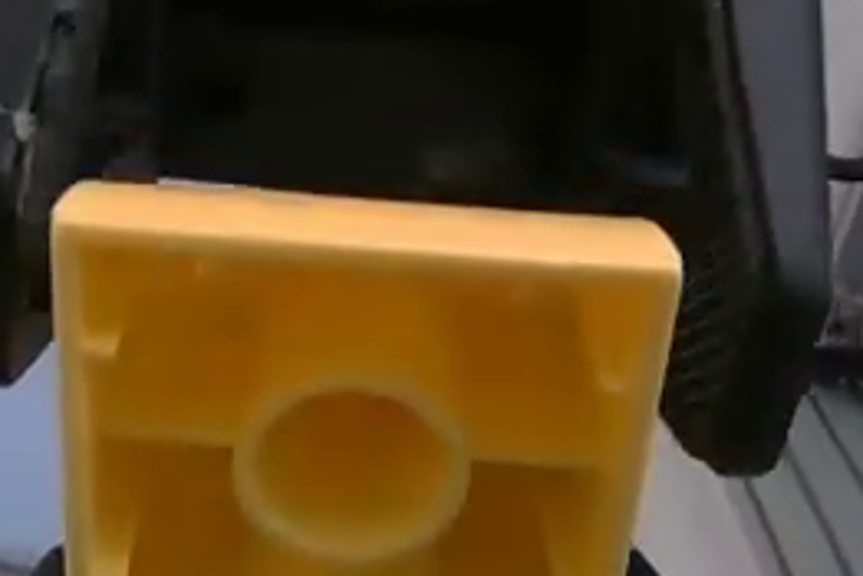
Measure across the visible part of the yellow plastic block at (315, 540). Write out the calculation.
True size ≈ 3.2 cm
Opposite edges: (69, 528), (625, 556)
Size in pixels = sqrt((625 - 69)^2 + (556 - 528)^2) = 557 px
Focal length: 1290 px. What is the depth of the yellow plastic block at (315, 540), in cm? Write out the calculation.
Depth = focal length * true size / size in pixels = 1290 * 3.2 / 557 = 7.4 cm
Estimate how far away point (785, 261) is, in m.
0.074
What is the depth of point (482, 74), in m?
0.148
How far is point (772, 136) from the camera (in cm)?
8.0
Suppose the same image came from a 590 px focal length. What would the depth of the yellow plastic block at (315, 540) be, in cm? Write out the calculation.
Depth = focal length * true size / size in pixels = 590 * 3.2 / 557 = 3.4 cm
